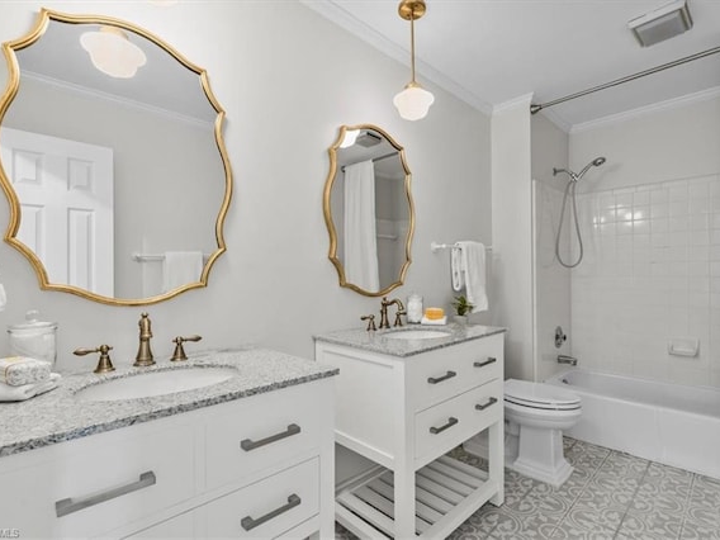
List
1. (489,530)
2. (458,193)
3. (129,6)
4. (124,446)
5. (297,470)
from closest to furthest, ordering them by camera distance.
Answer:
(124,446)
(297,470)
(129,6)
(489,530)
(458,193)

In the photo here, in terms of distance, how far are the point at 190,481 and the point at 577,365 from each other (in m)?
3.30

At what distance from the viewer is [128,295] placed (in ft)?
4.24

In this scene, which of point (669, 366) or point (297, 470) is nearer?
point (297, 470)

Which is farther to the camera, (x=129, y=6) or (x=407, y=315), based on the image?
(x=407, y=315)

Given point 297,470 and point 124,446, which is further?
point 297,470

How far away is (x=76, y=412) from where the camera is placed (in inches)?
33.0

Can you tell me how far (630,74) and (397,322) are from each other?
7.31 feet

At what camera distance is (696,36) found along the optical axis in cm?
210

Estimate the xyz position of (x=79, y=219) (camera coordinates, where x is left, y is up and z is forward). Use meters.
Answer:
(0.84, 0.15, 1.20)

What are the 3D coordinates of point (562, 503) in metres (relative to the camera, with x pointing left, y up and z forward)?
(-1.00, -1.16, 1.93)

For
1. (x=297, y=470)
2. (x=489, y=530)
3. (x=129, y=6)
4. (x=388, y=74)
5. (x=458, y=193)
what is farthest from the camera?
(x=458, y=193)

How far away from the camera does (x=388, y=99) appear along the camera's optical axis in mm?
2165

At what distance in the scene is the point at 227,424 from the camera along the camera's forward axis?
964 mm

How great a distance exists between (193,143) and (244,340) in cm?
76

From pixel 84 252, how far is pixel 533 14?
7.21 feet

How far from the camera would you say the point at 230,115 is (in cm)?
153

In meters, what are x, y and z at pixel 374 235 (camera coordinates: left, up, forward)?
(-0.08, 0.18, 2.08)

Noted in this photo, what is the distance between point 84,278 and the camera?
1.21 m

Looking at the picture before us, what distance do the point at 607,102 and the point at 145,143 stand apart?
3.13 metres

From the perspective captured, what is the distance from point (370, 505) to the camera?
1830 millimetres

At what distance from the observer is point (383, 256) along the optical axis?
2.12 metres

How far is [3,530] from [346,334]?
129 centimetres
